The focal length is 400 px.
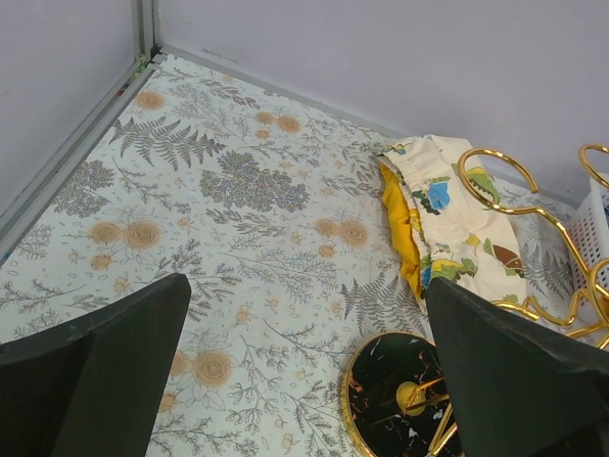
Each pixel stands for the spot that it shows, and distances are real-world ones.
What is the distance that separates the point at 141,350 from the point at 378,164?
0.59 metres

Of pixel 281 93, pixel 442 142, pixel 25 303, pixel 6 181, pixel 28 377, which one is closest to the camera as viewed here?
pixel 28 377

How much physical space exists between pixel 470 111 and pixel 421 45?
14.9cm

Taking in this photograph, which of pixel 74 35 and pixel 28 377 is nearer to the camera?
pixel 28 377

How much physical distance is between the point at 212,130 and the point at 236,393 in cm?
37.7

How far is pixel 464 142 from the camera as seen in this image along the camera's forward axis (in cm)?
65.5

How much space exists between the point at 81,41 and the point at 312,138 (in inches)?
13.54

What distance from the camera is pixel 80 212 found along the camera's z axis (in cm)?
47.3

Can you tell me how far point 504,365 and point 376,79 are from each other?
2.112ft

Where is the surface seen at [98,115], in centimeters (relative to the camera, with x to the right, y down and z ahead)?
(-29.5, -16.2, 57.3)

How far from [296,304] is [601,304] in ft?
1.05

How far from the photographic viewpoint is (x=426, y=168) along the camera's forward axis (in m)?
0.59

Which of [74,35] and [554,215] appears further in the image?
[554,215]

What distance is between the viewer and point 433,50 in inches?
23.88

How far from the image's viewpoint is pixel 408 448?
40.0cm

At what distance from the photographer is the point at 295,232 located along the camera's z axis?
0.54 meters

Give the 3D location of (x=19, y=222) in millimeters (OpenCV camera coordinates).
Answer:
(-320, -7, 450)

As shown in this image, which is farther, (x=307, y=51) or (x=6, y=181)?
(x=307, y=51)

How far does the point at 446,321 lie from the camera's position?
130 millimetres

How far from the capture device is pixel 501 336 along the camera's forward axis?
0.302 feet

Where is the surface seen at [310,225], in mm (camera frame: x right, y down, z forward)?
(8, -4, 551)

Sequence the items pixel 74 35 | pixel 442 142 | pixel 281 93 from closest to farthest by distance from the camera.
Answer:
1. pixel 74 35
2. pixel 442 142
3. pixel 281 93

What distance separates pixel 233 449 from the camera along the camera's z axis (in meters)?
0.38
